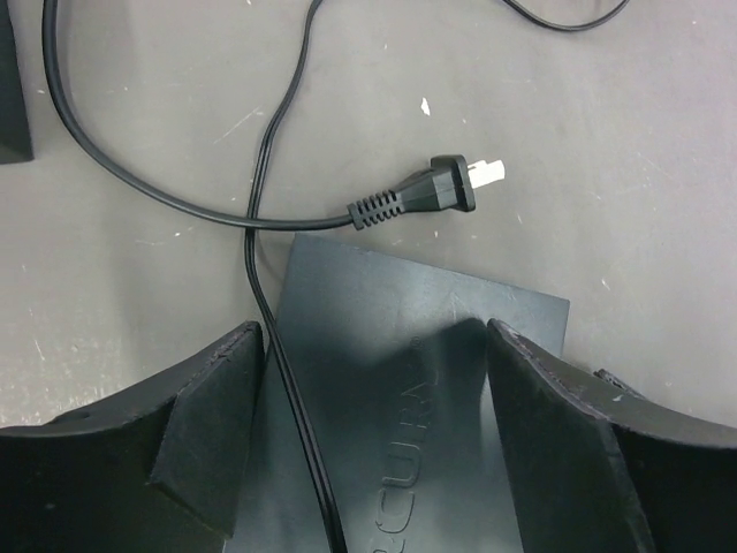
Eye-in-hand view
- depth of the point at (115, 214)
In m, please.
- ~0.151 metres
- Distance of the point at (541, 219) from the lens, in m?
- ~0.186 metres
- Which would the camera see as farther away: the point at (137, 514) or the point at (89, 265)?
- The point at (89, 265)
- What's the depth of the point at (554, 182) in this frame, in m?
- ~0.188 metres
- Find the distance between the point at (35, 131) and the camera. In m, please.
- ~0.147 metres
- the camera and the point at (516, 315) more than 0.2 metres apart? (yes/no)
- No
